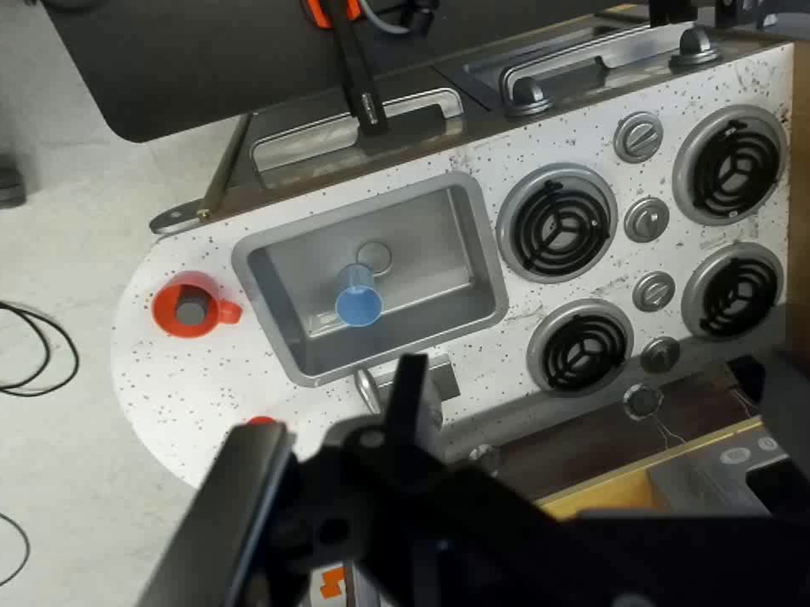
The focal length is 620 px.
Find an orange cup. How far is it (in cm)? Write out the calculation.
Location: (189, 308)
Edges: (167, 284), (212, 329)
Span in pixels = √((212 - 167)² + (329 - 284)²) = 64 px
True span ≈ 5.6 cm
Distance from the camera = focal length × true span / span in pixels = 620 × 5.6 / 64 = 54.2 cm
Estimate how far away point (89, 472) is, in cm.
126.5
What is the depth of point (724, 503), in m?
0.461
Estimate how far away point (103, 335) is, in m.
1.150
